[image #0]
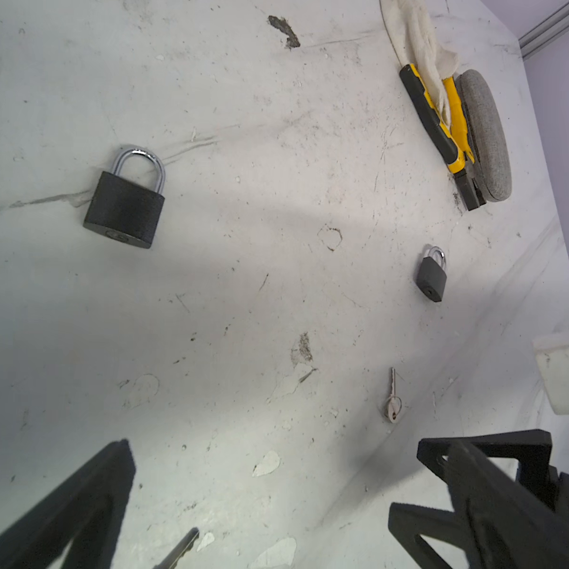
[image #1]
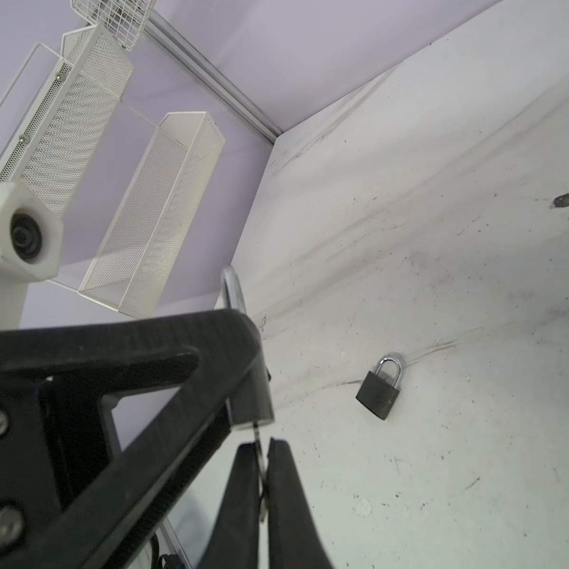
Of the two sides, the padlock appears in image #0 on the left.
